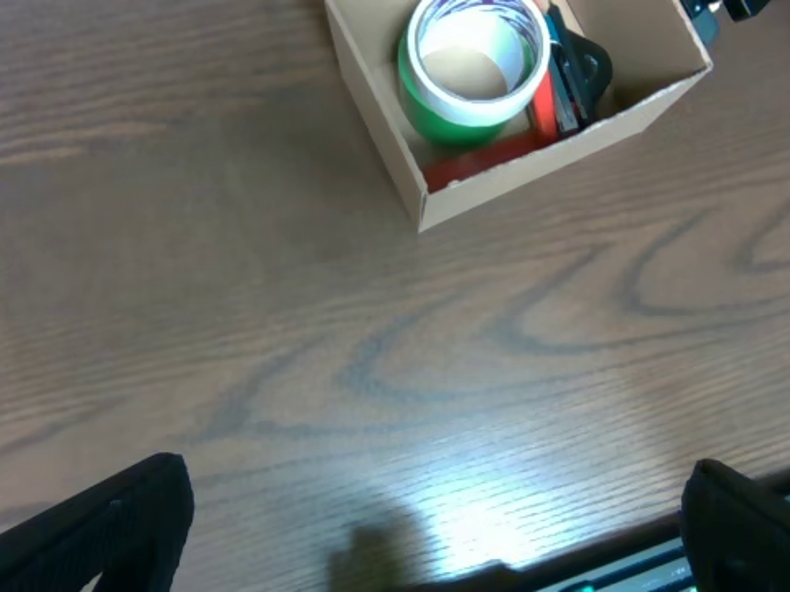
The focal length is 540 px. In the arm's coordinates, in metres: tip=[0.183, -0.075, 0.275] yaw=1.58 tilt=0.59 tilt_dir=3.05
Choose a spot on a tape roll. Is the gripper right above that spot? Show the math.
Tape roll: pixel (497, 27)
Where the gripper would land: (404, 397)
Offset right in the picture: about 0.058 m
Offset up in the picture: about 0.248 m
Picture right, in the arm's axes = (cos(yaw), sin(yaw)) = (cos(1.58), sin(1.58)) = (-0.009, 1.000)
Picture up, in the arm's axes = (-sin(yaw), cos(yaw)) = (-1.000, -0.009)
Move = offset right * picture right + offset up * picture up = 0.058 * (-0.009, 1.000) + 0.248 * (-1.000, -0.009) = (-0.249, 0.056) m
Target = tip + move = (0.183, -0.075) + (-0.249, 0.056) = (-0.066, -0.019) m
Length of the move = sqrt((-0.249)^2 + 0.056^2) = 0.255 m
Lined up (within 0.02 m)? 0.255 >= 0.02, so no
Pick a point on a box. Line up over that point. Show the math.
Box: pixel (644, 32)
Where the gripper would land: (404, 397)
Offset right in the picture: about 0.153 m
Offset up in the picture: about 0.241 m
Picture right, in the arm's axes = (cos(yaw), sin(yaw)) = (cos(1.58), sin(1.58)) = (-0.009, 1.000)
Picture up, in the arm's axes = (-sin(yaw), cos(yaw)) = (-1.000, -0.009)
Move = offset right * picture right + offset up * picture up = 0.153 * (-0.009, 1.000) + 0.241 * (-1.000, -0.009) = (-0.242, 0.151) m
Target = tip + move = (0.183, -0.075) + (-0.242, 0.151) = (-0.059, 0.076) m
Length of the move = sqrt((-0.242)^2 + 0.151^2) = 0.285 m
Lined up already (within 0.02 m)? 0.285 >= 0.02, so no
